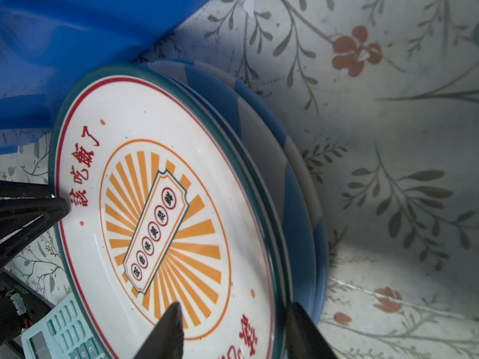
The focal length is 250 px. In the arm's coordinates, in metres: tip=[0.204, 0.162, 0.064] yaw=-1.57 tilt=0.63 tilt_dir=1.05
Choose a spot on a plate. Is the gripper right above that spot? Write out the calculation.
Plate: pixel (164, 226)
Where the gripper would land: (253, 293)
Error right in the image ≈ -0.067 m
Error up in the image ≈ 0.012 m
Image right, in the arm's axes = (cos(yaw), sin(yaw)) = (cos(-1.57), sin(-1.57)) = (0.001, -1.000)
Image up, in the arm's axes = (-sin(yaw), cos(yaw)) = (1.000, 0.001)
Move = error right · image right + error up · image up = -0.067 · (0.001, -1.000) + 0.012 · (1.000, 0.001) = (0.012, 0.067) m
Goal = tip + move = (0.204, 0.162) + (0.012, 0.067) = (0.216, 0.229) m
Distance to move = √(0.012² + 0.067²) = 0.068 m
Lined up (within 0.02 m)? 0.068 ≥ 0.02, so no
